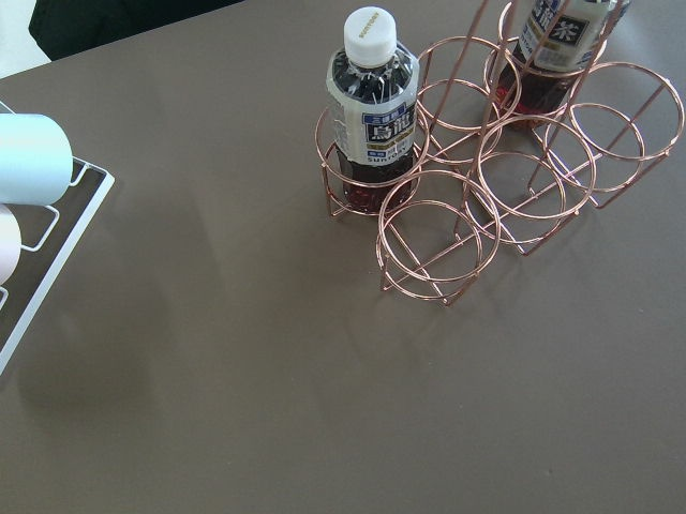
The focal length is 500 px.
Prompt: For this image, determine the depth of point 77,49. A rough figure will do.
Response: The depth is 57 centimetres.

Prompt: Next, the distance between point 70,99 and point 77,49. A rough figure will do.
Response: About 8 centimetres apart.

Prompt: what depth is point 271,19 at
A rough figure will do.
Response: About 55 centimetres from the camera.

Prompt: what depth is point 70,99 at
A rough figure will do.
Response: Maybe 53 centimetres.

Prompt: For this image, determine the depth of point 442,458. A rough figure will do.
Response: Maybe 42 centimetres.

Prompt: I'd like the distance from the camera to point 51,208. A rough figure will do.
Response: It's 48 centimetres away.

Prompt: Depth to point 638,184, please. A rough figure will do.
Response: The camera is 48 centimetres from point 638,184.

